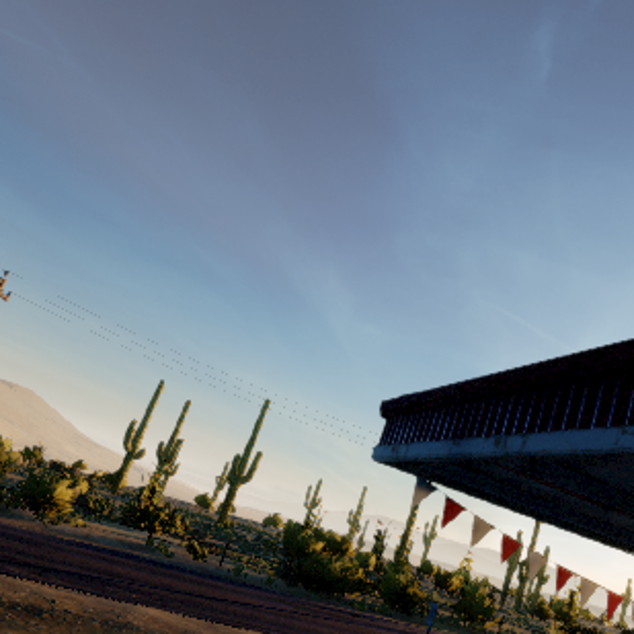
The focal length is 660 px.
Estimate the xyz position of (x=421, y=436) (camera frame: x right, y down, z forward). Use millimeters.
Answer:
(1225, 1377, 7236)

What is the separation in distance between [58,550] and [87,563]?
138cm

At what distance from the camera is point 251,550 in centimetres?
3764

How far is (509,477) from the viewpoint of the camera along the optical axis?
26.2 feet

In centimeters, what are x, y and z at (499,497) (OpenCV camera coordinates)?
(255, 252, 856)

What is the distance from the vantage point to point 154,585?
59.0 ft

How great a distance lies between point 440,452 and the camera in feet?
21.4

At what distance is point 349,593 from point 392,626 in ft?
17.2

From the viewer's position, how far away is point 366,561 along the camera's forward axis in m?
49.1

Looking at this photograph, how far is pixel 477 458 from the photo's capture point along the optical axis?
19.0 ft

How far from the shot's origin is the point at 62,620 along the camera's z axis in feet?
40.2

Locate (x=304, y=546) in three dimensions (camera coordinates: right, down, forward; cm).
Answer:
(-42, 1378, 3867)

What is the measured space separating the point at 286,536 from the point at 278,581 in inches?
881

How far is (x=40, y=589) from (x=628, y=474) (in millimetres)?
12578

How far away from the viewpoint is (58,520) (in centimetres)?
2533

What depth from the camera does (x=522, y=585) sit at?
50.2m

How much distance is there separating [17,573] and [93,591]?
1529mm

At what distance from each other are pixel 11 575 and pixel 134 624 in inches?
120
